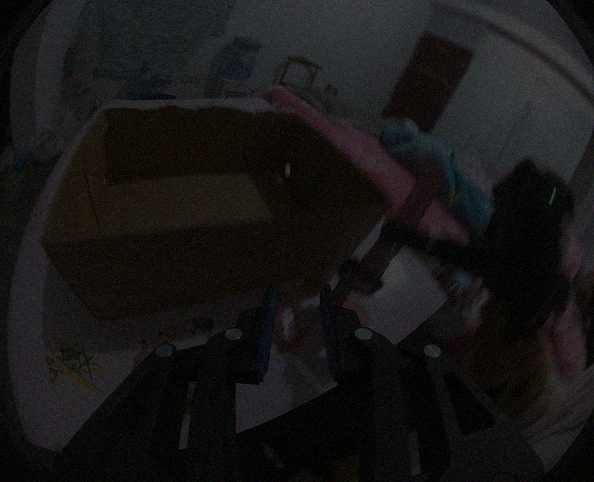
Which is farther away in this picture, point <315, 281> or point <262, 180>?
point <262, 180>
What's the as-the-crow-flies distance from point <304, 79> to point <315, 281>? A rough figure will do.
approx. 235 cm
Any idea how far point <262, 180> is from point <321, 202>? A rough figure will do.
approx. 11 cm
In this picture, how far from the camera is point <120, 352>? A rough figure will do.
approx. 13 cm
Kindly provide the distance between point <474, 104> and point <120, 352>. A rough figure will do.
approx. 315 cm
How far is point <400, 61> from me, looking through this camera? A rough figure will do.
approx. 215 cm
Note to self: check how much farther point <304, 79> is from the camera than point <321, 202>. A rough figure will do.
approx. 162 cm
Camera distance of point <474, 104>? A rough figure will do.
approx. 171 cm
